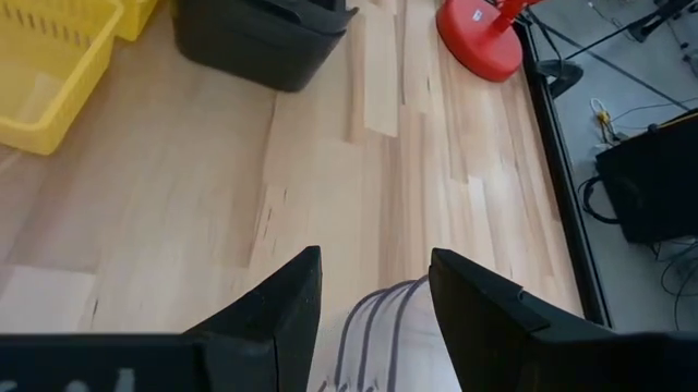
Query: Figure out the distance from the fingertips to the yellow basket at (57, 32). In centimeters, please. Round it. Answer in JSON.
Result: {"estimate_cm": 30}
